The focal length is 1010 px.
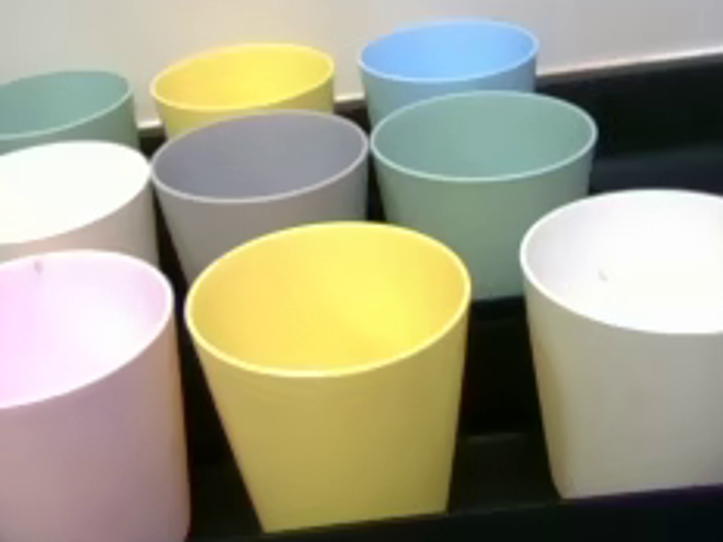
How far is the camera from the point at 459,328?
0.253m

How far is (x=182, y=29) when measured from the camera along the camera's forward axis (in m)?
0.457

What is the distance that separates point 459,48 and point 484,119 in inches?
3.46

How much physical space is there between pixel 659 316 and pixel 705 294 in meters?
0.015

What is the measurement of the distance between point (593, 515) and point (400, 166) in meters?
0.128

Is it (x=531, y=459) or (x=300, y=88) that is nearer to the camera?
(x=531, y=459)

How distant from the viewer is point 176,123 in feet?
1.325

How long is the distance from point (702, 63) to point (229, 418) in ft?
1.107

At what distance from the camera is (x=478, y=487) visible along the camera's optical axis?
31.7 cm

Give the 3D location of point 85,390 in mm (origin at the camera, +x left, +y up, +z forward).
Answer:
(66, -29, 239)

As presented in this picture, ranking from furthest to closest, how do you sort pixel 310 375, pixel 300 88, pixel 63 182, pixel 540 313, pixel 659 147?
pixel 659 147 > pixel 300 88 > pixel 63 182 > pixel 540 313 > pixel 310 375

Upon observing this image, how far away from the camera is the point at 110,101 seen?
429 millimetres

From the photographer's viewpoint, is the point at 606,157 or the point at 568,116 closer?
the point at 568,116

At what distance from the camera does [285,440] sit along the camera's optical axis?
0.807ft

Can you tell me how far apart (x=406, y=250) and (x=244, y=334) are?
51mm

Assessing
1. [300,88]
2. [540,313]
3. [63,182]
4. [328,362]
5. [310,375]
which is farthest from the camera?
[300,88]

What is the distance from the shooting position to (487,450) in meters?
0.331

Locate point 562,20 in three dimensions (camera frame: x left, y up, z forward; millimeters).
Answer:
(-94, 117, 482)

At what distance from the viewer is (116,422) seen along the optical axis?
9.83 inches

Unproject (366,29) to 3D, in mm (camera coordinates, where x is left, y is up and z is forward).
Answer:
(-2, 110, 469)

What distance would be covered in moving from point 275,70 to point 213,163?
85 mm

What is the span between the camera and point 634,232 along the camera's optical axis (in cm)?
28.6

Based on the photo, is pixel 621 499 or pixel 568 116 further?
pixel 568 116
